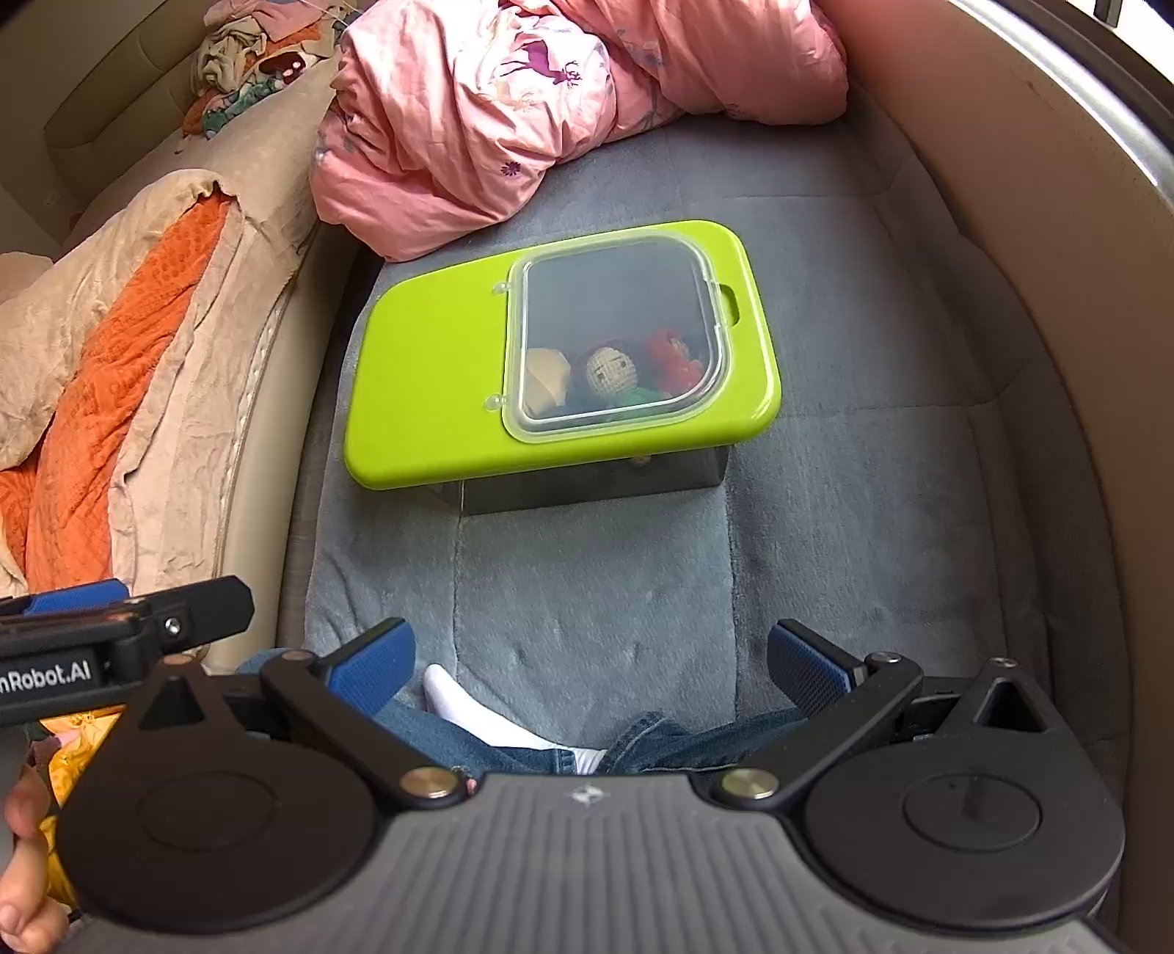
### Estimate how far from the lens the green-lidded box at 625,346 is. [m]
Roughly 0.43 m.

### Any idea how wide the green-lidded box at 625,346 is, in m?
Roughly 0.25 m.

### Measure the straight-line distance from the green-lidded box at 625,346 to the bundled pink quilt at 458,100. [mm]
Roughly 446 mm.

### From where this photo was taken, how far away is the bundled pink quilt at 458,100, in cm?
Roughly 54 cm.

